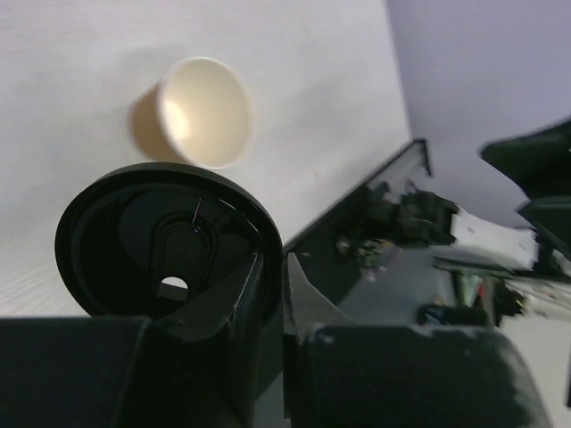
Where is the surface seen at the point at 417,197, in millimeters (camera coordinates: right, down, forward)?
(196, -30, 515)

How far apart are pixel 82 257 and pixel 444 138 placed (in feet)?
2.539

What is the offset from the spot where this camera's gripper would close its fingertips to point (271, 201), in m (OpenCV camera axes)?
(-0.011, -0.038, 0.306)

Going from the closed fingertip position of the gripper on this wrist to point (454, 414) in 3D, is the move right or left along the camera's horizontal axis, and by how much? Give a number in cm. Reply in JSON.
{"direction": "right", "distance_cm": 1.9}

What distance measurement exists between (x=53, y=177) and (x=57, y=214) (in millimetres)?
29

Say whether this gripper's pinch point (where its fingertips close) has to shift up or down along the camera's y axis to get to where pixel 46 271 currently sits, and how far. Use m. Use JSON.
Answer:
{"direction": "down", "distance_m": 0.025}

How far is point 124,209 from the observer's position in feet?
0.473

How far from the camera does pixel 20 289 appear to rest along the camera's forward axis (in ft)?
0.866

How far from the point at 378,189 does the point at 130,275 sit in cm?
55.3

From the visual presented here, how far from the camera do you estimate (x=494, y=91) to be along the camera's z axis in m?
0.659

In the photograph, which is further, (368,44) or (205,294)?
(368,44)

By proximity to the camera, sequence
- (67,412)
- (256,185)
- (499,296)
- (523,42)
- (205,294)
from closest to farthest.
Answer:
(67,412) → (205,294) → (256,185) → (523,42) → (499,296)

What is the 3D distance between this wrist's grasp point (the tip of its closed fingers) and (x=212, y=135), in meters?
0.220

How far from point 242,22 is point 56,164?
0.267m

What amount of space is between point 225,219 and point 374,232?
46.6 centimetres

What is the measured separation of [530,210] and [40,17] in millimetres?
398

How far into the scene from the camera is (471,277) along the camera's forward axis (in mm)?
1071

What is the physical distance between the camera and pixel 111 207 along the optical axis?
14.2 centimetres

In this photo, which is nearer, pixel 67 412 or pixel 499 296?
pixel 67 412

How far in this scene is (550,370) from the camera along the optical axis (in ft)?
7.000

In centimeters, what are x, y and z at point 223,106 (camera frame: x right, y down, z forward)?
(-5.4, -10.1, 31.7)

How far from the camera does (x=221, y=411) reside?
6.9 cm

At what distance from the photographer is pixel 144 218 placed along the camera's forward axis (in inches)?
5.79

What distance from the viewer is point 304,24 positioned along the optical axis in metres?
0.494

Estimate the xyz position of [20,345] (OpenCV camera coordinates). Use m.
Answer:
(-0.024, 0.012, 0.032)

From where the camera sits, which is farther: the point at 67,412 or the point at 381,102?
the point at 381,102

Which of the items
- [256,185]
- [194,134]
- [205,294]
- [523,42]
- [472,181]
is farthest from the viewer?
[472,181]
